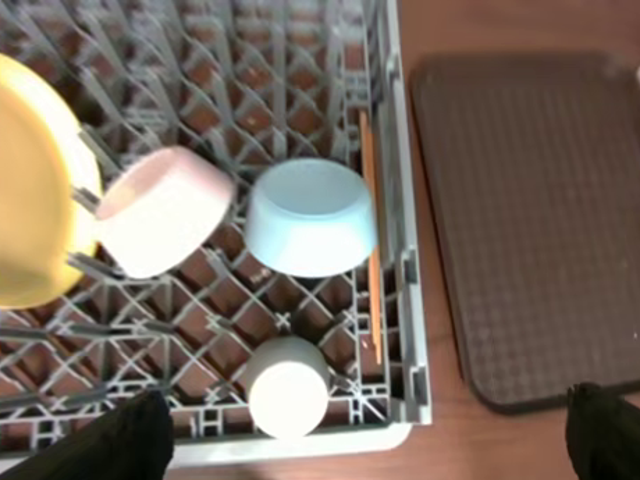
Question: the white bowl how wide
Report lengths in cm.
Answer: 10.6 cm.

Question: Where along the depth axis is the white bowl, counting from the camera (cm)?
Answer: 33.7 cm.

